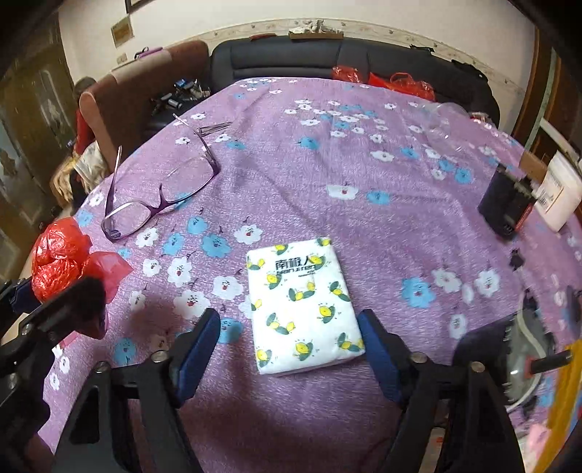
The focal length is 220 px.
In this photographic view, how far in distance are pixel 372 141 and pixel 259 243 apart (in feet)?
0.634

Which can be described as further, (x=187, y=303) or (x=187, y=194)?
(x=187, y=194)

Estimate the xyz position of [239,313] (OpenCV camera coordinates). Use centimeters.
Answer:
(-3.0, 3.9, 13.4)

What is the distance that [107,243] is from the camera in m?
0.171

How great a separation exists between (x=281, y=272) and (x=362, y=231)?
0.076 m

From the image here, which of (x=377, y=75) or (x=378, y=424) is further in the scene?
(x=377, y=75)

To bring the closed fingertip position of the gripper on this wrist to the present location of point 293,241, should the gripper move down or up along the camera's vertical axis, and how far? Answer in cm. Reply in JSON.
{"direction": "up", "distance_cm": 4.3}

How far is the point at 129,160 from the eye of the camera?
241 millimetres

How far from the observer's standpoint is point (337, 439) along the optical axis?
0.089 meters

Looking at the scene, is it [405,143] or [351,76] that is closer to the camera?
[405,143]

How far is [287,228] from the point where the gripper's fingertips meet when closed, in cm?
6.4

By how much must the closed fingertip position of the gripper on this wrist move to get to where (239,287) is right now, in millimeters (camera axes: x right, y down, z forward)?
(-32, -13, 14)

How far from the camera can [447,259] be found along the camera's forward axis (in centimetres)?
14.1

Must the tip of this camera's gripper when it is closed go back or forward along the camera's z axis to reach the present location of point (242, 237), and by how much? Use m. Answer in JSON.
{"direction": "forward", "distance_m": 0.035}

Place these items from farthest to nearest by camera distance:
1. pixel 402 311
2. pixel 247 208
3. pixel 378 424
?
pixel 247 208
pixel 402 311
pixel 378 424

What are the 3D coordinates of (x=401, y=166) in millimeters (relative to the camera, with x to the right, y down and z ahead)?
(123, -91, 206)

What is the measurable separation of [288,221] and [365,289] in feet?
0.246

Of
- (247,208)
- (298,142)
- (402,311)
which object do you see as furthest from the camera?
(298,142)

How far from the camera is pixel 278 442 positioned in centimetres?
9.0

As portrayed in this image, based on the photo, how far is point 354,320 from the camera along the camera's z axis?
105mm

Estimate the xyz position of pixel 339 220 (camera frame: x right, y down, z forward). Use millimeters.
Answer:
(40, -24, 168)

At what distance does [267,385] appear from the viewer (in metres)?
0.110

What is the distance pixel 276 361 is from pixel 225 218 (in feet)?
0.392

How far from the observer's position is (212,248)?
0.525 feet

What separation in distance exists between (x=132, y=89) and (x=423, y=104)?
4.149 ft

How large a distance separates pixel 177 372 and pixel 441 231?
7.90 inches

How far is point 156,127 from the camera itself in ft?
2.903
